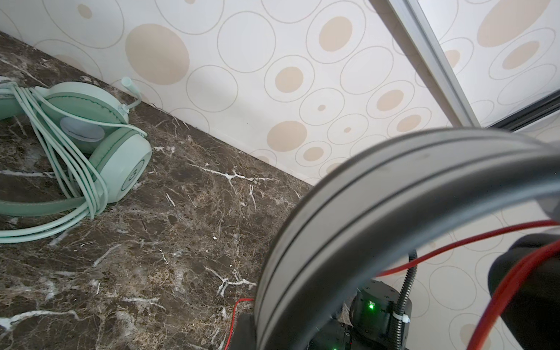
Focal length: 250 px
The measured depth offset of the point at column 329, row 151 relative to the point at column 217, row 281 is thirty centimetres.
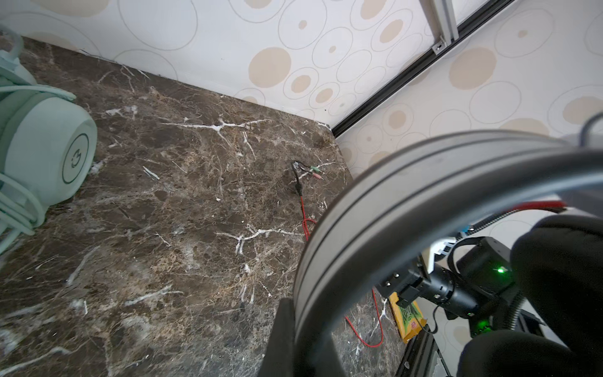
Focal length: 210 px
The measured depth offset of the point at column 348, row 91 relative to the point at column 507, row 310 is forty centimetres.
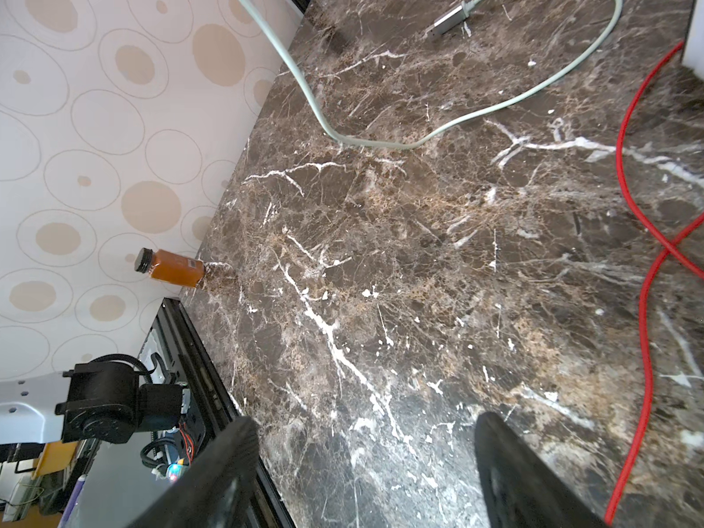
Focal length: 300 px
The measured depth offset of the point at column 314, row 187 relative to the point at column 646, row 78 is twenty-five centimetres.
